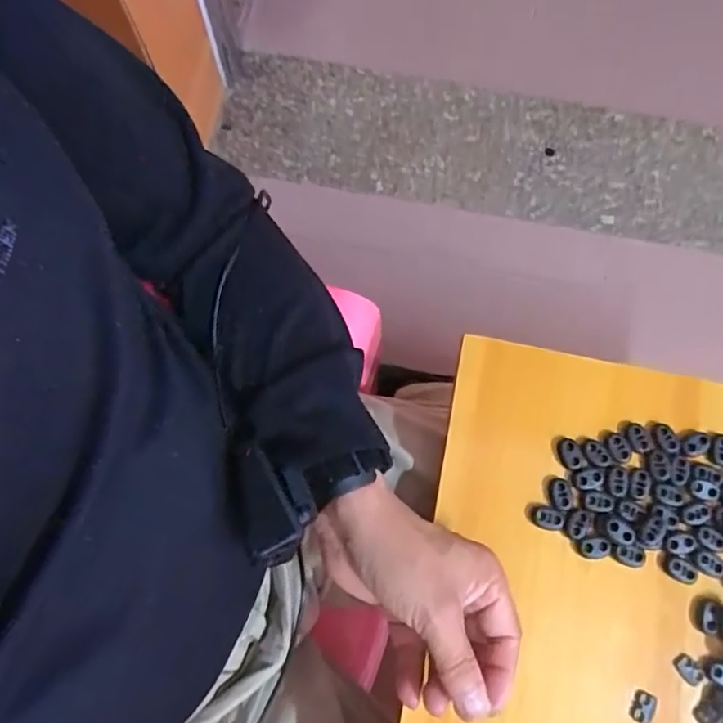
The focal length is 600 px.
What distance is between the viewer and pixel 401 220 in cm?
102.4

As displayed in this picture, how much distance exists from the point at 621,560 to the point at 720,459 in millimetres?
102

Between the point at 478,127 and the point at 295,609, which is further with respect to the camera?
the point at 478,127

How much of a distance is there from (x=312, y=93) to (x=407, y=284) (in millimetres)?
364

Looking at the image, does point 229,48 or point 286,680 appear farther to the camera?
point 229,48

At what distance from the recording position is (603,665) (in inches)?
15.34

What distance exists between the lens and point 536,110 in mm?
1067

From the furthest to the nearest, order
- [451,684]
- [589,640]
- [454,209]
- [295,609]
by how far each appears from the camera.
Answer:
[454,209], [295,609], [589,640], [451,684]

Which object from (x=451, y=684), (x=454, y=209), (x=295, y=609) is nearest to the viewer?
(x=451, y=684)

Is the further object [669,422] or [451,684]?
[669,422]

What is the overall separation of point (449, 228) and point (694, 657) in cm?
76.1

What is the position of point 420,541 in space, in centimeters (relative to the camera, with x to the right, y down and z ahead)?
(3.2, 9.9, 32.6)

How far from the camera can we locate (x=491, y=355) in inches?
16.83

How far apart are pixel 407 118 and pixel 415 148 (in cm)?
6.2

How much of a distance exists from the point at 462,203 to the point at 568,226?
17.9cm

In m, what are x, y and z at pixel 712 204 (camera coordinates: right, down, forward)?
(0.602, -0.270, 1.022)

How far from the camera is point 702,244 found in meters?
1.029

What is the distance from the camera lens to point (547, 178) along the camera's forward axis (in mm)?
1023

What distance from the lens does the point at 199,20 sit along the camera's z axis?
84.4 cm

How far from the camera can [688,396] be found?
1.383 feet

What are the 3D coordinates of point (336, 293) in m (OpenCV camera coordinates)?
(-0.018, -0.050, 0.433)

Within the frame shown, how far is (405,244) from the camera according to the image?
1.048 m

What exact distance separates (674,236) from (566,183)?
0.212m
